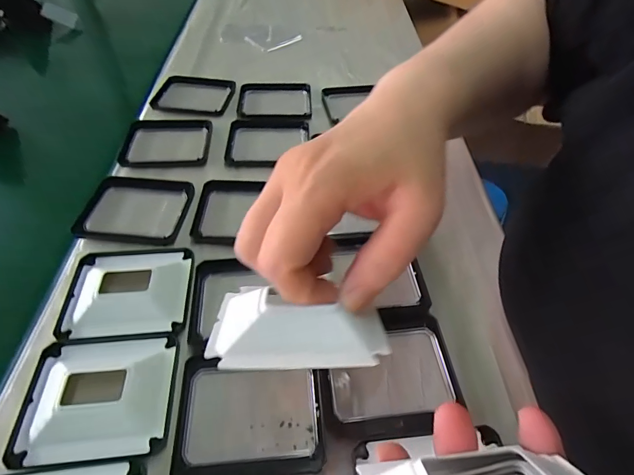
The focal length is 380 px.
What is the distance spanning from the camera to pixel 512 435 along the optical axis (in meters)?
0.21

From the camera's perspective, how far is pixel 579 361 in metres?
0.16

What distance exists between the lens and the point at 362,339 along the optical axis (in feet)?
0.53

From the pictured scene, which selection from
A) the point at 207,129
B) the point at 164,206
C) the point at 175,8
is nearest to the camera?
the point at 164,206

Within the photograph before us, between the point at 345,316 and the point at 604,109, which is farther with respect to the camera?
the point at 604,109

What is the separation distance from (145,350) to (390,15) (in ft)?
2.05

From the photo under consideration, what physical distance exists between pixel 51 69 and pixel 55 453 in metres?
0.61

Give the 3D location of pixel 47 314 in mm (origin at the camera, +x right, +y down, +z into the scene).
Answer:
(-182, 52, 255)

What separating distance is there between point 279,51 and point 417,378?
18.27 inches

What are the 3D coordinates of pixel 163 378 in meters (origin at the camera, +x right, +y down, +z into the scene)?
(-0.090, 0.083, 0.222)

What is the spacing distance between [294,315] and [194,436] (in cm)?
10.2

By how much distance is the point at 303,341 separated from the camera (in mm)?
158

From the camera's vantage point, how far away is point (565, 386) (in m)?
0.16

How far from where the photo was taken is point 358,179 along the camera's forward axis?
0.506 ft

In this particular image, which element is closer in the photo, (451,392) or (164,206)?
(451,392)

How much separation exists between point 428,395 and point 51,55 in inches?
27.70

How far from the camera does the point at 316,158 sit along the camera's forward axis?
0.516 feet

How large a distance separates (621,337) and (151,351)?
0.792 feet

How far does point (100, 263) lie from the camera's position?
276 mm

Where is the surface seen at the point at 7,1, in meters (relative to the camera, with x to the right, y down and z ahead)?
(-0.434, -0.331, 0.530)

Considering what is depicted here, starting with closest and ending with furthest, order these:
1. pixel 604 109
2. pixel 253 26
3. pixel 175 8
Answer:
pixel 604 109
pixel 253 26
pixel 175 8

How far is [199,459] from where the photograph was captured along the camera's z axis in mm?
197

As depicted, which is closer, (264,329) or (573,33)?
(264,329)
